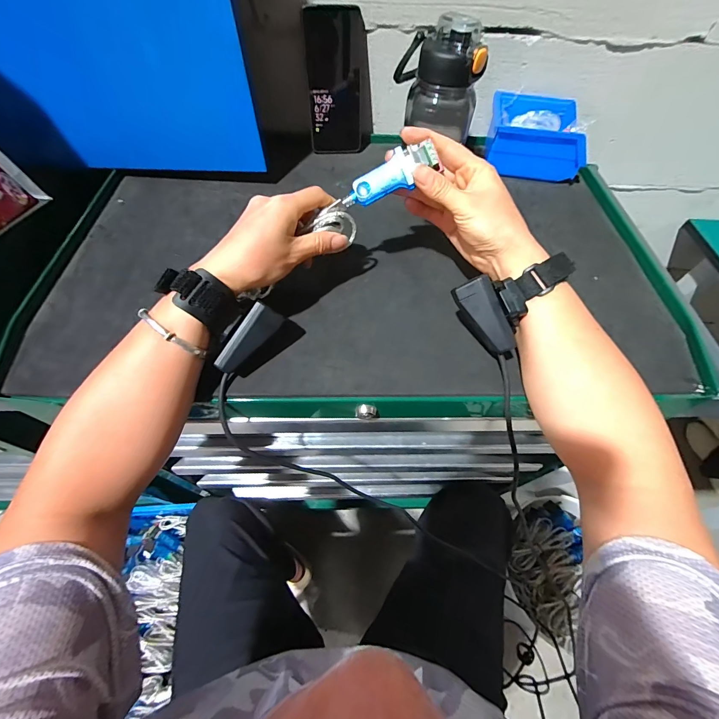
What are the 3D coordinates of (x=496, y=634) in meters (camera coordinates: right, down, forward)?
(0.206, 0.410, 0.494)

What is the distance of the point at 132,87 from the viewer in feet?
1.766

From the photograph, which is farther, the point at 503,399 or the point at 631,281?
the point at 631,281

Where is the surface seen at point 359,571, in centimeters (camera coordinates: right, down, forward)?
(0.2, 63.4, 100.1)

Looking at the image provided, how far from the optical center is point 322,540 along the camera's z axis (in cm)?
103.2

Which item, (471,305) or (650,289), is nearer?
(471,305)

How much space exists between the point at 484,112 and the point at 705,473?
4.500 ft

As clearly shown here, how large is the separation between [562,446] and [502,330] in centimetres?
10.9

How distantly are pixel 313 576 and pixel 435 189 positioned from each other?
42.38 inches

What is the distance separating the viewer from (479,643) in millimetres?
492

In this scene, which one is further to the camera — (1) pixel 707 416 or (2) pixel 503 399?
(1) pixel 707 416

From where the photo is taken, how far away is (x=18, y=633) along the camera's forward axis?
0.187 metres

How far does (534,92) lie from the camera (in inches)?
19.38

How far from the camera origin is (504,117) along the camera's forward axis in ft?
1.588

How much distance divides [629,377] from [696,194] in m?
0.678

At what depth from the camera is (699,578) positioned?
195 mm

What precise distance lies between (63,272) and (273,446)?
12.49 inches

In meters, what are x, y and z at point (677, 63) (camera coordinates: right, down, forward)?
(0.456, -0.424, 0.469)

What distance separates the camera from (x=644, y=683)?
0.556 feet

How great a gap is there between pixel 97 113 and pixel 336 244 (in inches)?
17.79

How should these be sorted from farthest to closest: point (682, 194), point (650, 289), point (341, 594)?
point (341, 594)
point (682, 194)
point (650, 289)

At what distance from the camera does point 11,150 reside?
0.381 metres

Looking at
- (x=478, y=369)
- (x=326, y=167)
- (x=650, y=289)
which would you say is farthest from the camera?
(x=326, y=167)
